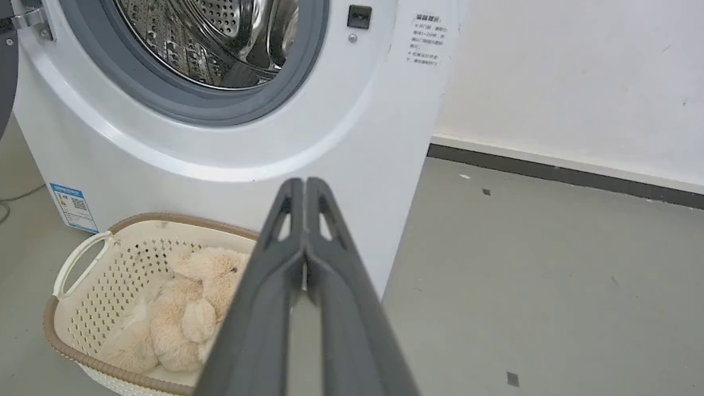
How much is the distance from the cream basket at (79, 315) to the surface at (527, 358)? (Unit: millimetres) Leave out the unit.
=> 686
Which one's nearer, the surface at (682, 33) or the cream basket at (79, 315)?
=> cream basket at (79, 315)
Which is further into the scene, the surface at (126, 200) or the white washing machine at (282, 146)?
=> surface at (126, 200)
How far off is the surface at (527, 358) from whoever took this picture? (Unit: millimetres) Leave out the unit.
=> 686
Determine the distance from the surface at (670, 320) to the white washing machine at (282, 146). (Unit: millimetres) Leave out the unit.
=> 780
Give the 3D distance separating the surface at (183, 35) and the surface at (429, 340). (Unit: millimetres) Leave out the unit.
=> 734
nearer the camera? the surface at (207, 277) or the surface at (670, 320)
=> surface at (207, 277)
How far back from the lens is the surface at (183, 35)? (Unit: millimetres) Leave out the unit.
=> 730
